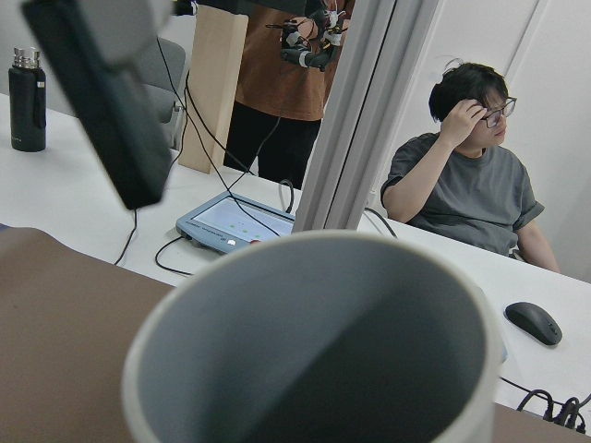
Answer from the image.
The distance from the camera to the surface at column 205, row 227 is 828mm.
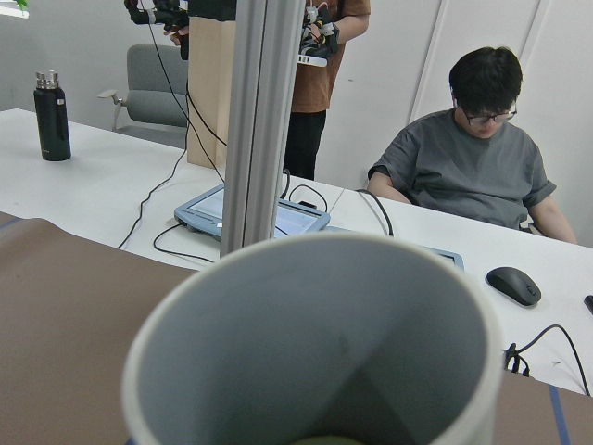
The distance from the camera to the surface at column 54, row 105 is 1086mm.
